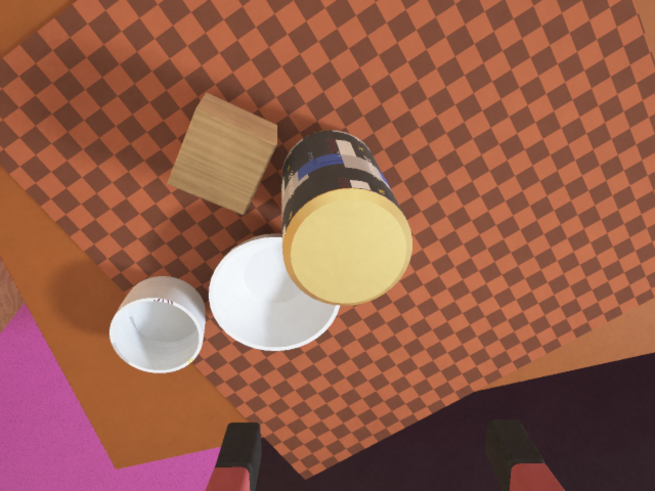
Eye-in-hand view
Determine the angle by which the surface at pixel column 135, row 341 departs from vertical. about 4°
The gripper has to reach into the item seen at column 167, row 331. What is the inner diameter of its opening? about 5.9 centimeters
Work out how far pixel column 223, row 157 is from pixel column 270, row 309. about 14.1 centimeters
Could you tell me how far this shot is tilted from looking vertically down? about 26°
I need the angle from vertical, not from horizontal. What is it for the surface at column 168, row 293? about 2°
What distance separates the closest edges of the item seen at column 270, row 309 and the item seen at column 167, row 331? about 1.2 centimeters
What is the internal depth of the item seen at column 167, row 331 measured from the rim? about 3.2 centimeters
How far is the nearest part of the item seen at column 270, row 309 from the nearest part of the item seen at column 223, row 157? about 2.4 centimeters
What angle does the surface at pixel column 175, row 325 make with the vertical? about 90°
